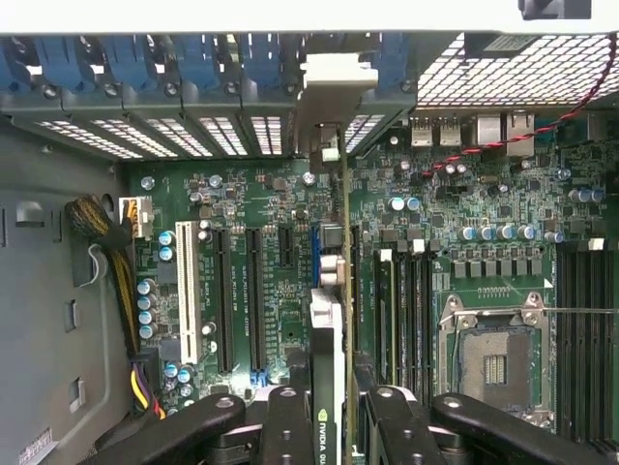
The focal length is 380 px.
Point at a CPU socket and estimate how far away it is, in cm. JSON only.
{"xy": [494, 362], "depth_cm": 25.3}
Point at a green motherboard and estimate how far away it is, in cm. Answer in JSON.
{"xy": [291, 195], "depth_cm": 24.3}
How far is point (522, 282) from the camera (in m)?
0.254
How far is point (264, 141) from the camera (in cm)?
19.2
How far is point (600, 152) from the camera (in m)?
0.255
